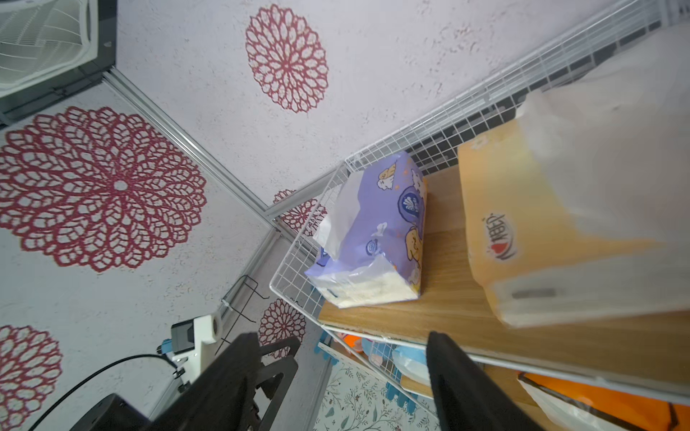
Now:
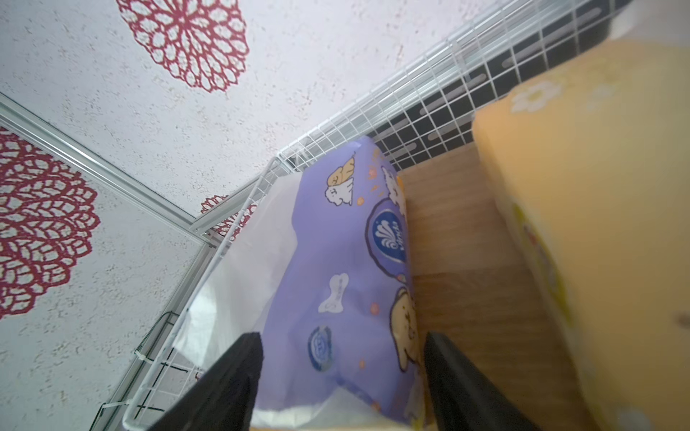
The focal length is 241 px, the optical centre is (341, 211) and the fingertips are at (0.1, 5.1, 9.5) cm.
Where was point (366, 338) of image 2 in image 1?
[392, 244]
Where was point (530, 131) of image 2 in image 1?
[475, 157]
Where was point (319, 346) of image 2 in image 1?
[371, 246]
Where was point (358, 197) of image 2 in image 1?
[395, 185]
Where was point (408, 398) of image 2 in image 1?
[411, 273]
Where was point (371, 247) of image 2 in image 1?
[400, 209]
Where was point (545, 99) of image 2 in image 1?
[482, 144]
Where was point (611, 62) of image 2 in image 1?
[505, 131]
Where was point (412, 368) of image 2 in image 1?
[414, 262]
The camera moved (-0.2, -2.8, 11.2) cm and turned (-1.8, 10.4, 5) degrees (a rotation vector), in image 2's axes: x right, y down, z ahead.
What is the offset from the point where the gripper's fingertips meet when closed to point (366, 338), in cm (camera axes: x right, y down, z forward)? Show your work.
Same point in image 1: (392, 244)
Lens distortion: small
Without the rotation = (392, 244) rotated by (1.8, -10.4, -5) degrees = (350, 233)
Parallax in y = 233 - 338 = -105 px
Pixels from centre = 233 - 211 = 22 px
Depth = (focal length × move down - pixels from centre × move ahead) / parallax = (241 × (-2.8) - 22 × 11.2) / (-105) = (-674.8 - 246.4) / (-105) = -921.2 / (-105) = 8.8 cm
Right of the camera ≈ 0.9 cm
Down from the camera ≈ 4.3 cm
Offset = (right, down, depth) - fingertips = (0.9, 4.3, 8.8) - (0.1, 5.1, 9.5) = (0.8, -0.8, -0.7) cm
Is that point where the fingertips would close? yes
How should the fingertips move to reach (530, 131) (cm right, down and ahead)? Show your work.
Same point in image 1: (475, 157)
Lens distortion: small
Without the rotation = (475, 157) rotated by (1.8, -10.4, -5) degrees = (418, 145)
Parallax in x = 418 - 530 = -112 px
Pixels from centre = 418 - 341 = 77 px
Depth = (focal length × move right - pixels from centre × move ahead) / parallax = (241 × (-0.2) - 77 × 11.2) / (-112) = (-48.2 - 862.4) / (-112) = -910.6 / (-112) = 8.1 cm
Right of the camera ≈ 6.4 cm
Down from the camera ≈ -2.5 cm
Offset = (right, down, depth) - fingertips = (6.4, -2.5, 8.1) - (0.1, 5.1, 9.5) = (6.3, -7.6, -1.4) cm
Is that point where the fingertips would close? no
